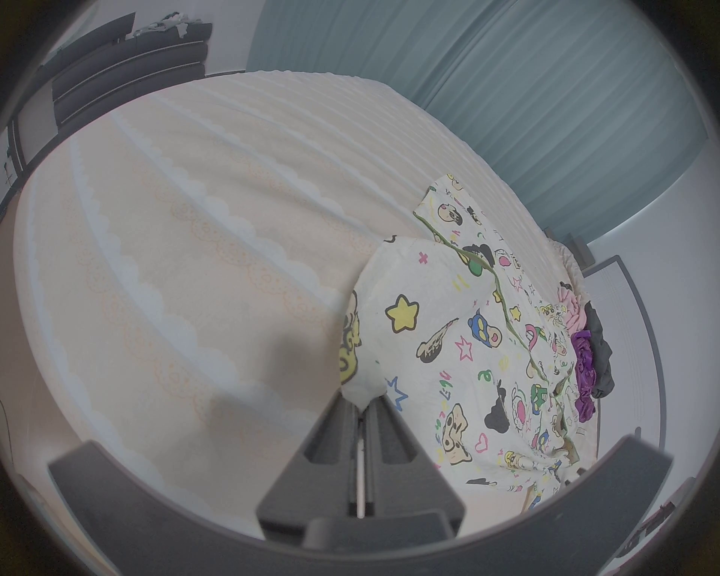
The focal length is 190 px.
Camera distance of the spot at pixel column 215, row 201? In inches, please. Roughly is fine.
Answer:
Estimated at 5in.
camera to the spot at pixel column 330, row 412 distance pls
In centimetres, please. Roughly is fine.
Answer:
Close to 7cm.
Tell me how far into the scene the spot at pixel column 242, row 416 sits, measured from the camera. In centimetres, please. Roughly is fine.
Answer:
Depth: 8cm.
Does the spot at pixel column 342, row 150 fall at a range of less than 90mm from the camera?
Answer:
No
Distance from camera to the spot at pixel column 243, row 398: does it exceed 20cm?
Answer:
No
